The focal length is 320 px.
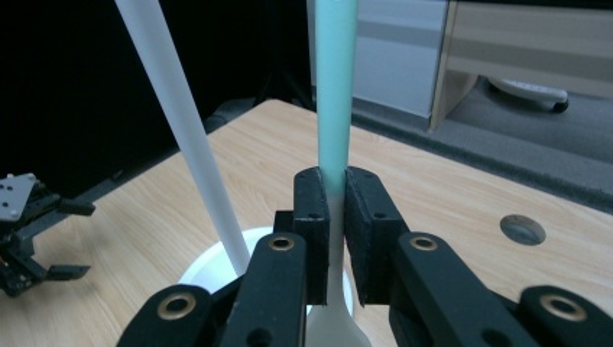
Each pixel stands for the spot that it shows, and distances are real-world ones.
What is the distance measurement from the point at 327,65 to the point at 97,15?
149.1cm

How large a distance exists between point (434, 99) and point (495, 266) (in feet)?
4.178

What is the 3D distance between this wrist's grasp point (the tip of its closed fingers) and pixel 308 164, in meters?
0.429

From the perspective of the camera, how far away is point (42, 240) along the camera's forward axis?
18.63 inches

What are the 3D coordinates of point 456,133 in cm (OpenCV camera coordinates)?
(73.7, -19.4, 153.7)

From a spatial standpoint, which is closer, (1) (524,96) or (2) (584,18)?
(2) (584,18)

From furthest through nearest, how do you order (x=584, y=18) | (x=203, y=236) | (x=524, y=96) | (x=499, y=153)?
(x=524, y=96)
(x=499, y=153)
(x=584, y=18)
(x=203, y=236)

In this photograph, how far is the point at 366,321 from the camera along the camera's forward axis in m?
0.329

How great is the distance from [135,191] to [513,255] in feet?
1.863

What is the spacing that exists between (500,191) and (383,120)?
131.0 centimetres

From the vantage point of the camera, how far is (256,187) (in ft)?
1.672

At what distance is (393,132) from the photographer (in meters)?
1.621

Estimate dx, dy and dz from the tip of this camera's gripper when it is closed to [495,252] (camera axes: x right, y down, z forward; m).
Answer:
(0.218, 0.088, 0.261)

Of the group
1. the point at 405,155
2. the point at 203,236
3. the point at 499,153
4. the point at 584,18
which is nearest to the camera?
the point at 203,236

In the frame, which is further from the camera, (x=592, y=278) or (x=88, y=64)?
(x=88, y=64)

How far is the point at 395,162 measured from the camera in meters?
0.519

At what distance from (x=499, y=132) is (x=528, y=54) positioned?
45.4 cm

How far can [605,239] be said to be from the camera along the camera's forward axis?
37.1 cm

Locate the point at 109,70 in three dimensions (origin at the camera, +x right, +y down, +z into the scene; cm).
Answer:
(-81.7, -42.8, 129.6)

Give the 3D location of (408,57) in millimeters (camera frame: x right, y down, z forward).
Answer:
(471, -533, 1439)

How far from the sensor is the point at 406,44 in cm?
140.6

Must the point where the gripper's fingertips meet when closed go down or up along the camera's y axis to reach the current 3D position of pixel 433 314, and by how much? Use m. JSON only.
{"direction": "down", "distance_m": 0.018}

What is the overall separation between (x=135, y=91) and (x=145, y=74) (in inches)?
3.60

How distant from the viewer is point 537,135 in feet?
4.794

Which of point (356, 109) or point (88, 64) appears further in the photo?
point (356, 109)

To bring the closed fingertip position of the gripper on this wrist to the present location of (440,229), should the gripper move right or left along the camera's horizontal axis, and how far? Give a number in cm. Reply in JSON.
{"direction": "right", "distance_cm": 16.6}

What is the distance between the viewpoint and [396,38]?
1.420m
